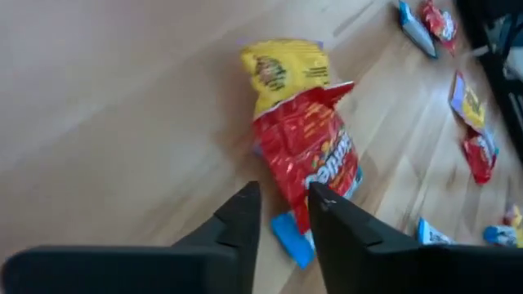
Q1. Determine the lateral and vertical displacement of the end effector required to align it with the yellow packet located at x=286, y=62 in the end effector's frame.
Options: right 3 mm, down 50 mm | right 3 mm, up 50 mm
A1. right 3 mm, up 50 mm

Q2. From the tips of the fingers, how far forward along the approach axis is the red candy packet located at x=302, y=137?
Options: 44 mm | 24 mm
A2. 44 mm

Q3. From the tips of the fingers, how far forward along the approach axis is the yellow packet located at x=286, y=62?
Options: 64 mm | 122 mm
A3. 64 mm

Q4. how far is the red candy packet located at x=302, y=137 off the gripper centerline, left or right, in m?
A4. right 0.012 m

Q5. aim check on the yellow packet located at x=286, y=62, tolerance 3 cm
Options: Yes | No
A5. No

